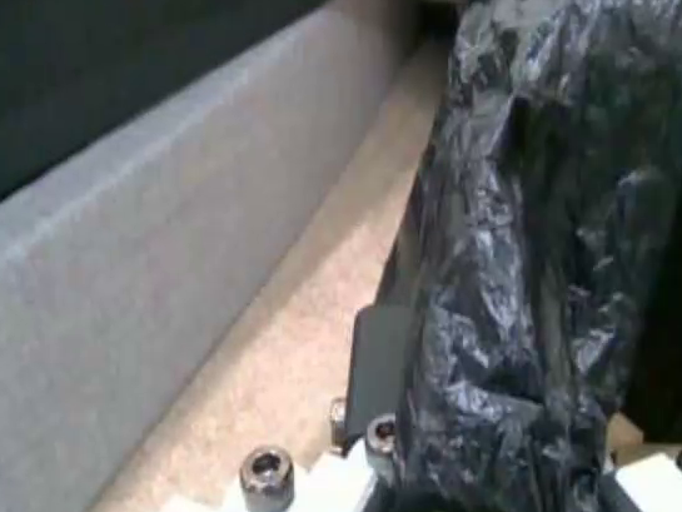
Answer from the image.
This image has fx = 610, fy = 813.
more distant of the surface at x=233, y=253 / the surface at x=133, y=321 ... the surface at x=233, y=253
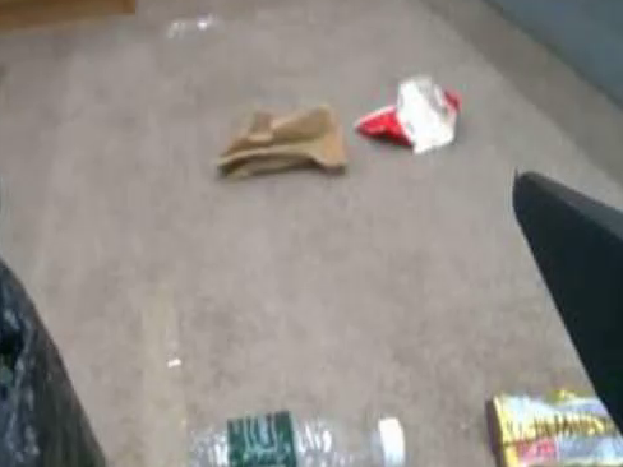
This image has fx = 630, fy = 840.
more distant of the surface at x=101, y=27 / the surface at x=250, y=158 ... the surface at x=101, y=27
